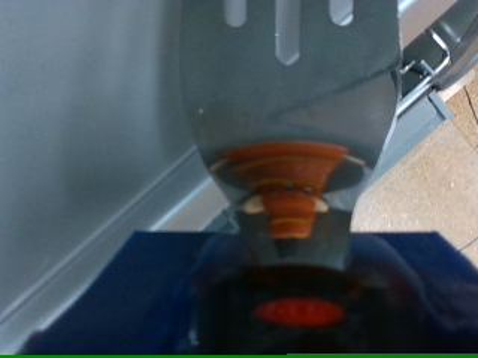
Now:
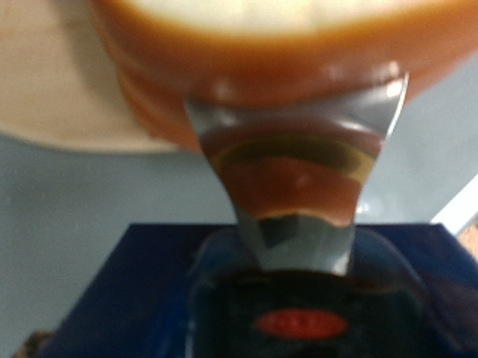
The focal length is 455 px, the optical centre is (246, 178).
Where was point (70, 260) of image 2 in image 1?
out of view
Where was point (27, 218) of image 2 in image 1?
out of view
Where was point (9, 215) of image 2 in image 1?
out of view
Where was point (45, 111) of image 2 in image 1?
out of view
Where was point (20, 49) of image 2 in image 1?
out of view
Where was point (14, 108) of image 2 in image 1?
out of view
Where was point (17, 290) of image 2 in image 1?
out of view
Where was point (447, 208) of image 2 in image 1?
out of view
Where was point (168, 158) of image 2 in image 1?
out of view
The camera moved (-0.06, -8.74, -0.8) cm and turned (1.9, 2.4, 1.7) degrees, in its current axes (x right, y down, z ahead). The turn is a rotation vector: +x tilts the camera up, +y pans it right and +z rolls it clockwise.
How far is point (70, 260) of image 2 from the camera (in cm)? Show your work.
Match in image 1: out of view, so can't triangulate
Depth ≈ 13.7 cm
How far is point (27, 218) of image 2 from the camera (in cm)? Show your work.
Match in image 1: out of view, so can't triangulate
Depth ≈ 13.8 cm
